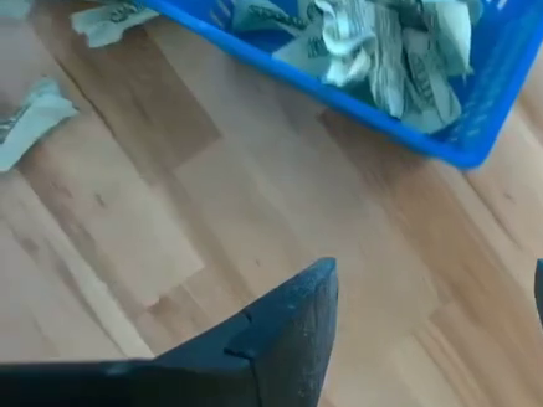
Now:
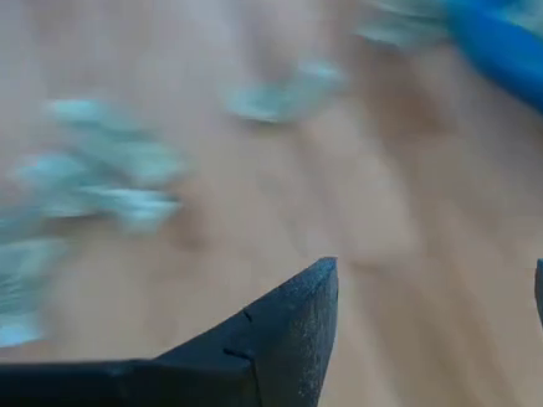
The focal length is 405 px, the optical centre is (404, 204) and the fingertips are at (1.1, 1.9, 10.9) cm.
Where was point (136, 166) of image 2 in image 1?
out of view
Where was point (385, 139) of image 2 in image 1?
[152, 156]
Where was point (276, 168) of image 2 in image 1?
[24, 220]
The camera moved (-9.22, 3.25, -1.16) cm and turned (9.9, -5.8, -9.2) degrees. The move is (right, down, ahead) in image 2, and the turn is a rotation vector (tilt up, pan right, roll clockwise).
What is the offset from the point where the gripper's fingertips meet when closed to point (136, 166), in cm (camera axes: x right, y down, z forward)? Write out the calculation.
Match in image 1: out of view, so can't triangulate
Depth by eye ≈ 20.9 cm
Right of the camera ≈ -14.1 cm
Down from the camera ≈ -2.0 cm
Offset = (right, down, depth) − fingertips = (-14.1, -2.0, 20.9) − (1.1, 1.9, 10.9) = (-15.2, -3.9, 10.0) cm
Would closing now pinch that exact spot? no
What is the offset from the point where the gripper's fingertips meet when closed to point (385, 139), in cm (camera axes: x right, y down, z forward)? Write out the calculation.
Match in image 1: (152, 156)
Lens distortion: small
Corrected for the turn = (152, 156) rotated by (-9.9, 5.8, 9.2) degrees = (213, 193)
Disparity in x = 213 − 385 = -172 px
Pixels from centre = 213 − 404 = -191 px
Depth = (focal length × move right − pixels from centre × move ahead) ÷ disparity = (405 × (-9.22) − (-191) × (-1.16)) ÷ (-172) = (-3734.1 − 221.56) ÷ (-172) = -3955.66 ÷ (-172) = 23.0 cm
Right of the camera = (x − centre x) × depth ÷ focal length = (385 − 404) × 23.0 ÷ 405 = -1.1 cm
Down from the camera = (y − centre y) × depth ÷ focal length = (139 − 204) × 23.0 ÷ 405 = -3.7 cm
Offset = (right, down, depth) − fingertips = (-1.1, -3.7, 23.0) − (1.1, 1.9, 10.9) = (-2.2, -5.6, 12.1) cm
Would closing now pinch that exact spot? no
